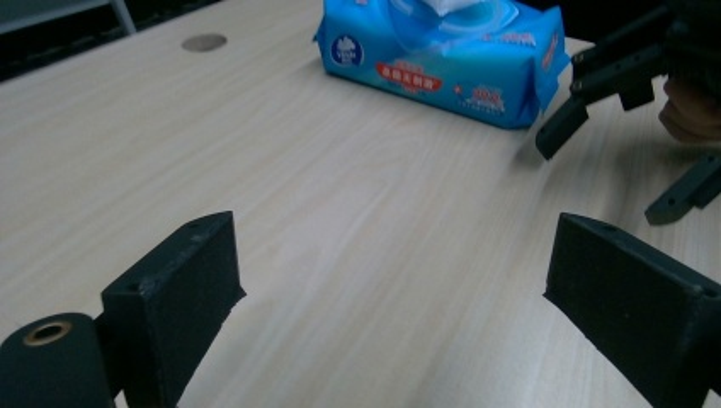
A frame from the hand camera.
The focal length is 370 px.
Relative to the camera, the wipes pack located at (442,51) sits at a depth of eleven inches.
Relative to the camera, point (570,356) sits at a depth of seven inches.
Relative to the camera, point (65,276) sits at a depth of eight inches.
